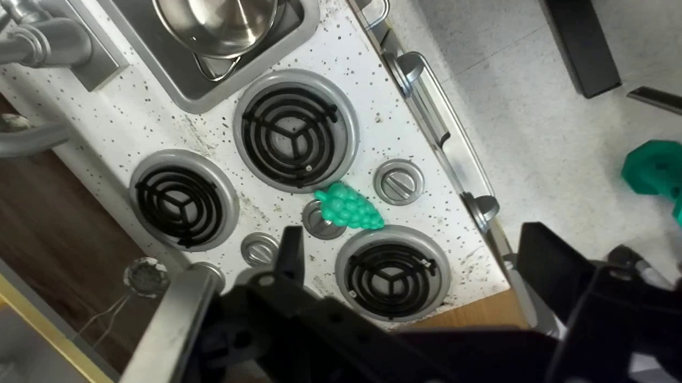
Prompt: which one is more distant the surface at 423,243 or the surface at 597,199
Response: The surface at 597,199

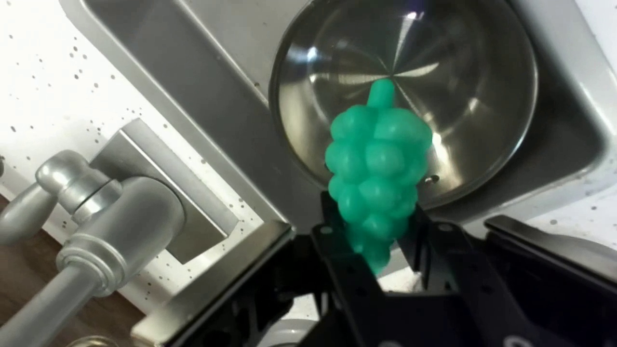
Prompt: which one is more distant the surface at 539,122 or the surface at 221,116
Response: The surface at 221,116

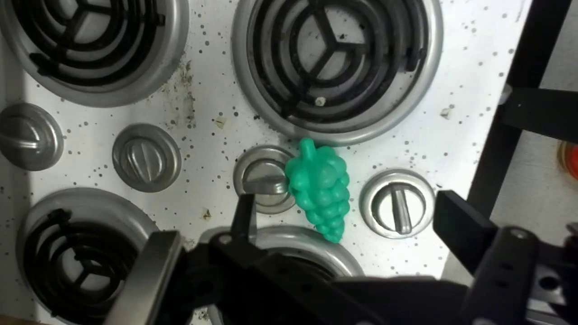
Prompt: which one is more distant the surface at 72,119 or the surface at 423,281
Response: The surface at 72,119

